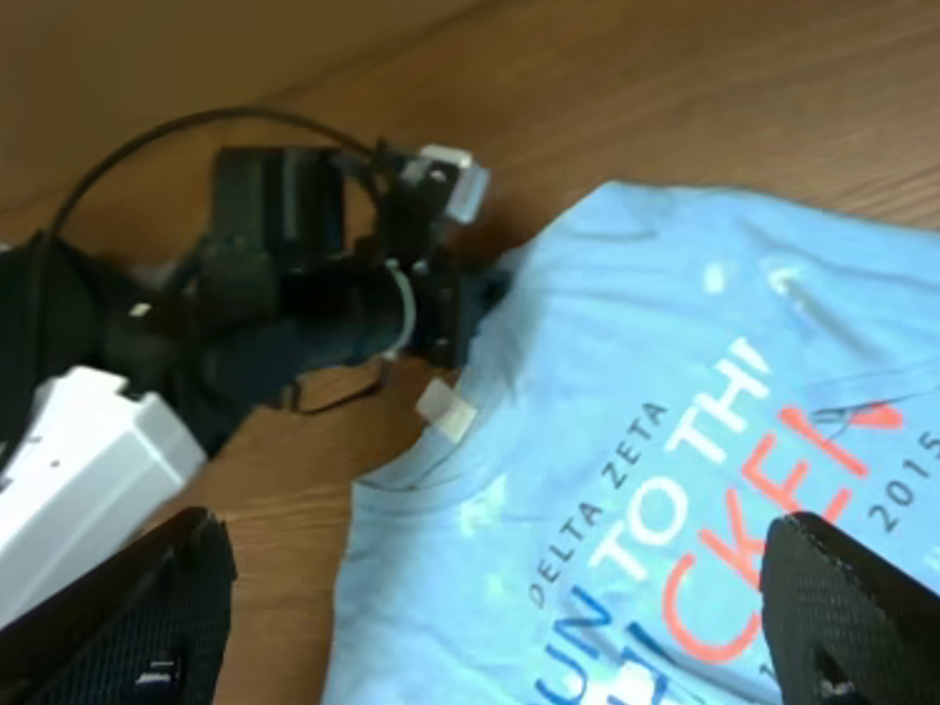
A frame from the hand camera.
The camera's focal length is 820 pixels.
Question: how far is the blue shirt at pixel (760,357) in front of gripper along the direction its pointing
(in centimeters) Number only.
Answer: 35.8

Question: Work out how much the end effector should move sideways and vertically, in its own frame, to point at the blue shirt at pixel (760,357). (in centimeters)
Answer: 16.2 right, then 19.4 down

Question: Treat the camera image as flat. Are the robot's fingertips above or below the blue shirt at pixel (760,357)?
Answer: below

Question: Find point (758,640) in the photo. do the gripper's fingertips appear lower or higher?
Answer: higher

